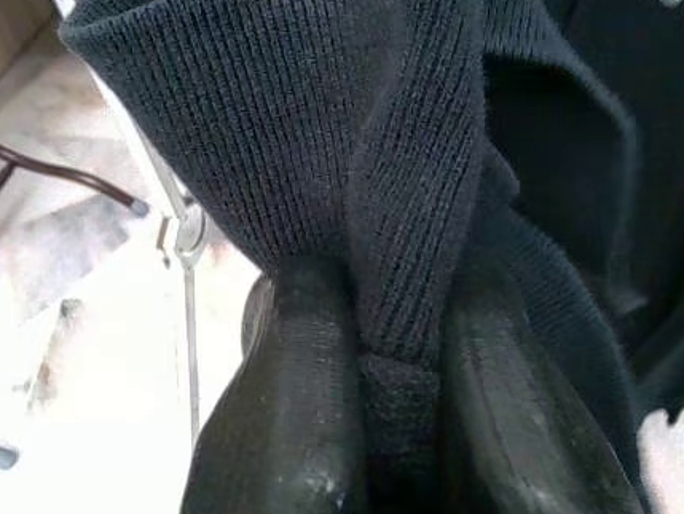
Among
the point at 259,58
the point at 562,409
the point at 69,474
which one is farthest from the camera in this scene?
the point at 69,474

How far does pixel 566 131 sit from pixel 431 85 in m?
0.049

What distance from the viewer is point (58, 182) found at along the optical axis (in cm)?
118.0

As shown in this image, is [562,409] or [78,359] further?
[78,359]

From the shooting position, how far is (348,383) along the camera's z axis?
0.063 m

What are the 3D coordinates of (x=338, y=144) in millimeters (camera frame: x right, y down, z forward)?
(0, -16, 90)

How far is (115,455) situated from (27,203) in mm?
548

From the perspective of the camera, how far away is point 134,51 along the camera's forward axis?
0.282ft

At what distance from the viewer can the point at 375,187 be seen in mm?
80

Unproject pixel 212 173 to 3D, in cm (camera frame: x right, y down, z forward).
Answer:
(-1.9, -1.2, 9.4)

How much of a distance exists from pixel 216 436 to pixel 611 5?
49.8 cm

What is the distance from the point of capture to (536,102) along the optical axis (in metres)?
0.113

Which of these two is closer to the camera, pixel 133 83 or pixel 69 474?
pixel 133 83

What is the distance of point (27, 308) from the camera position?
3.299 feet

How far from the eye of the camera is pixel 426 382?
68mm

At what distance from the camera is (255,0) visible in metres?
0.085

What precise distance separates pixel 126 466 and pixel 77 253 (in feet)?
1.309

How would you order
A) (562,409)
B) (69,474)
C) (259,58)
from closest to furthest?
(562,409)
(259,58)
(69,474)

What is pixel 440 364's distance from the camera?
0.222 ft

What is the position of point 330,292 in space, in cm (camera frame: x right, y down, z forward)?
(-0.1, 0.4, 8.0)

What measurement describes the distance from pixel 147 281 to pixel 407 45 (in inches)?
38.91

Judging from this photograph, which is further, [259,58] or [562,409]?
[259,58]
